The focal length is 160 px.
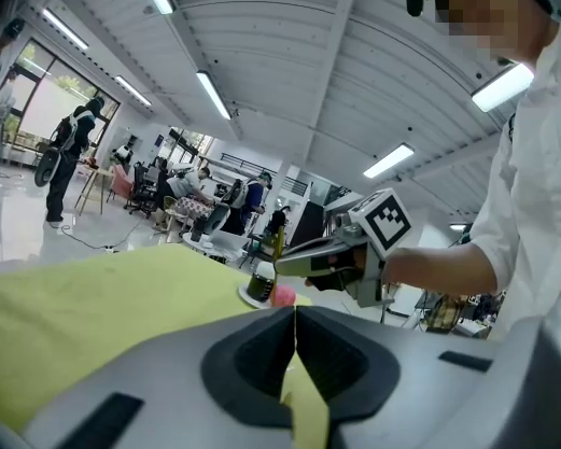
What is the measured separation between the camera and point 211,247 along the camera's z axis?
105.9 centimetres

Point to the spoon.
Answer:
[278, 239]

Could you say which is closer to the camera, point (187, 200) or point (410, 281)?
point (410, 281)

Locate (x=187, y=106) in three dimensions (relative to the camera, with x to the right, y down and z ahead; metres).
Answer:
(-2.129, -2.667, 2.984)

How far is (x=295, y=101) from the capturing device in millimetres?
1951

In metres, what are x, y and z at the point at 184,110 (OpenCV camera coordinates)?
(-2.362, -2.760, 3.221)

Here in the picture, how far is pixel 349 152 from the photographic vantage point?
259.8 cm

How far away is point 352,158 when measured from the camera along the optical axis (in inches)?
107.14

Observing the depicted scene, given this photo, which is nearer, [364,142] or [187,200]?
[364,142]

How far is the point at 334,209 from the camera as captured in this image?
398.6cm

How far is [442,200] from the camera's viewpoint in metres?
2.212

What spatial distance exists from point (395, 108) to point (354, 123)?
613mm

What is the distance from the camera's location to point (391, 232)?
175 millimetres

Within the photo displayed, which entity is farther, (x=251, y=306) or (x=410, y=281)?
(x=251, y=306)

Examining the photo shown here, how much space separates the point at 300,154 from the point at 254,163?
51.89 inches

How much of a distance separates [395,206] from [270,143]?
387.8 centimetres

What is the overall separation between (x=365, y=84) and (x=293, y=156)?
2.446 metres

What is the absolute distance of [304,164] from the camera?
3589mm
